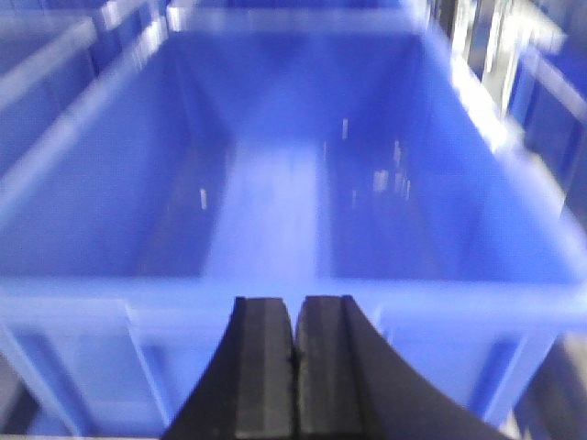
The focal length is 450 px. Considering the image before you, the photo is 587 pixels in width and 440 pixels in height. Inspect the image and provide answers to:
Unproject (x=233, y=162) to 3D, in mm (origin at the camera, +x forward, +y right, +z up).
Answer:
(657, -86, 61)

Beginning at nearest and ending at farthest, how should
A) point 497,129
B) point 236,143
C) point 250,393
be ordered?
1. point 250,393
2. point 497,129
3. point 236,143

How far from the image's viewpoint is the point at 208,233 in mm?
532

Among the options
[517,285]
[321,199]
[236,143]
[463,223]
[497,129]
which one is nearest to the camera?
[517,285]

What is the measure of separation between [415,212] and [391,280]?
4.77 inches

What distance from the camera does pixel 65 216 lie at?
1.151 feet

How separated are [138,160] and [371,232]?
0.27m

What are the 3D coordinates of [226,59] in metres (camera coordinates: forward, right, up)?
(0.622, -0.091, 0.199)

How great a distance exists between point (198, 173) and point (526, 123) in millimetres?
822

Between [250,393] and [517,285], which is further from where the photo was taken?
[517,285]

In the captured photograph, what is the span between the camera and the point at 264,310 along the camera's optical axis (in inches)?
3.98

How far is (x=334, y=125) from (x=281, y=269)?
0.901ft

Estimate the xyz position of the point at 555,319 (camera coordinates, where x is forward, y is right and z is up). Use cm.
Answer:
(21.8, 12.5, -5.5)

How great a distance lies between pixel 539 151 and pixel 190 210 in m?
0.83

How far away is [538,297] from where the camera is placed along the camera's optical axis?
22.6cm

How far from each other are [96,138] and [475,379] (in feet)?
1.14

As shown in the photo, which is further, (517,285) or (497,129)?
(497,129)

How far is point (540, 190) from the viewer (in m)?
0.30

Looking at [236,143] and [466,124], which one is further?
[236,143]

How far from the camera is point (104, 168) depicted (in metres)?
0.41

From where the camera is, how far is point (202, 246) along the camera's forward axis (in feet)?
1.69

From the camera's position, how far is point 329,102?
0.65 metres

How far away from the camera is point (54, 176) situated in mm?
339
